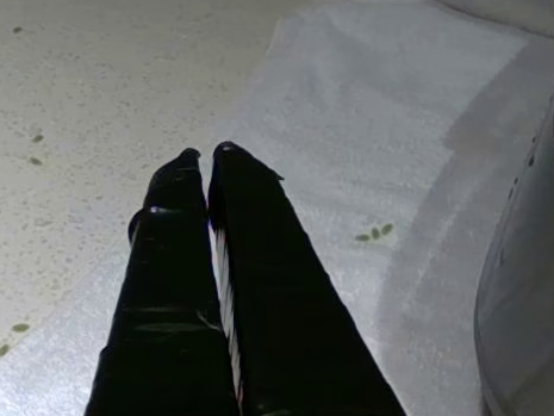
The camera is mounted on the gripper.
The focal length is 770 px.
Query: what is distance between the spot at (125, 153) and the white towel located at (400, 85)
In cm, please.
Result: about 19.5 centimetres
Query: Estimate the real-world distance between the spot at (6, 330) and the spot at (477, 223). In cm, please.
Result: about 26.2 centimetres
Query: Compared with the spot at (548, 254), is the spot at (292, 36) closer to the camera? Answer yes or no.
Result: no
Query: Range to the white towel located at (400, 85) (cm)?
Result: about 53.9 centimetres
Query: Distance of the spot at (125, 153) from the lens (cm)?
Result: about 47.8 centimetres
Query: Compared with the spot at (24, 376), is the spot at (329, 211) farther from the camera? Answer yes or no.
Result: yes
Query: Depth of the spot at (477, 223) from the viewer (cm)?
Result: about 44.6 centimetres
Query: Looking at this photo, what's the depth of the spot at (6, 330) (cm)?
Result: about 37.1 centimetres
